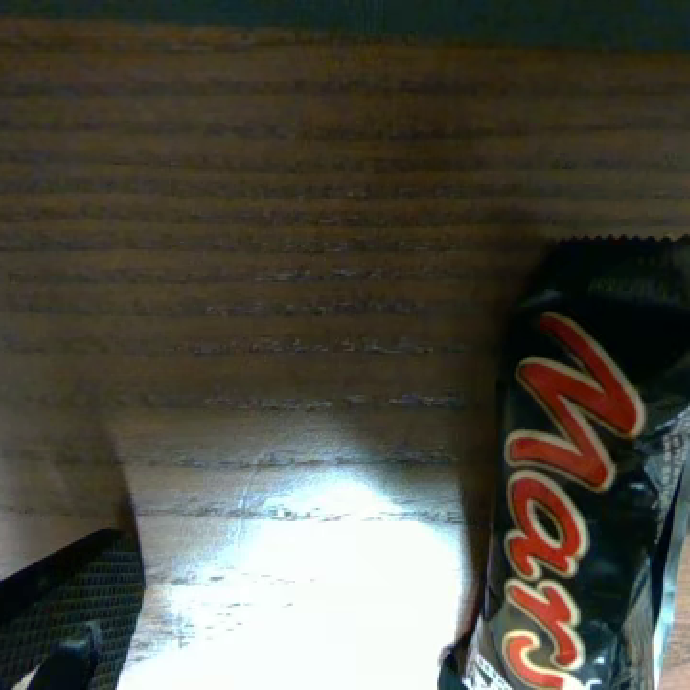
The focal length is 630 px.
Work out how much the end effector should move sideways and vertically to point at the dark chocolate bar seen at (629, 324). Right by 1.0 inches, up by 1.7 inches
